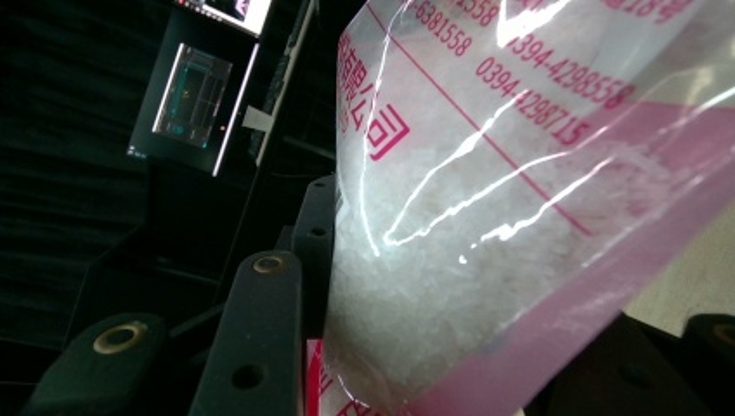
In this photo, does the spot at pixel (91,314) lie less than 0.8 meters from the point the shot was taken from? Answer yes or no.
no
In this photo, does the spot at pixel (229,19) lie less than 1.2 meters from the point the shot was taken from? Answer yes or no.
no
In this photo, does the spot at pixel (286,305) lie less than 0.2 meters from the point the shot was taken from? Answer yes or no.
yes
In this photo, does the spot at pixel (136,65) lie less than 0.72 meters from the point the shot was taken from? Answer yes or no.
no
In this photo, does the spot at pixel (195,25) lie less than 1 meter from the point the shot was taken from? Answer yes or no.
no
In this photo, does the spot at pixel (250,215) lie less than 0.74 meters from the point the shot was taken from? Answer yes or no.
no
